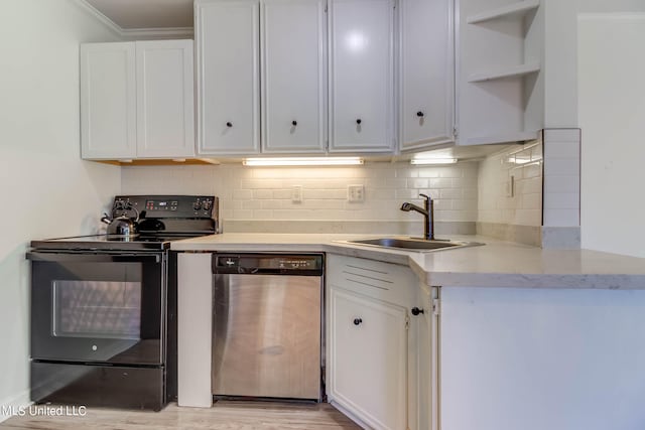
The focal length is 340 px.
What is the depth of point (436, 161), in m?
2.178
